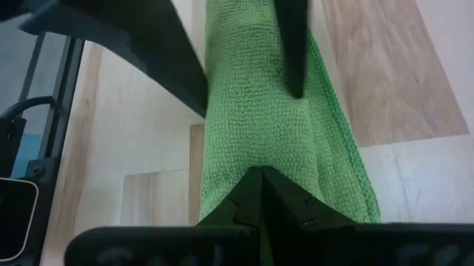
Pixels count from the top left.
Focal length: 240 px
The end effector points straight at the roll located at (255, 159) after shifting 3 millimeters left and 10 millimeters up.
